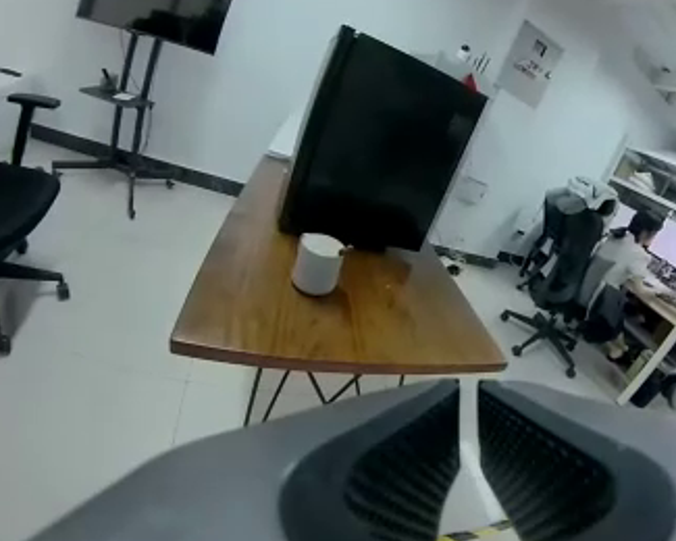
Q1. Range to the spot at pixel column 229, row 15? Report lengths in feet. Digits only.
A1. 6.0

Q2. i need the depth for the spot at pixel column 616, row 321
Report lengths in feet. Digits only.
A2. 4.2

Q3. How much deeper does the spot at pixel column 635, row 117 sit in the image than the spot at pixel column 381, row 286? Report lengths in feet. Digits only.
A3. 4.6

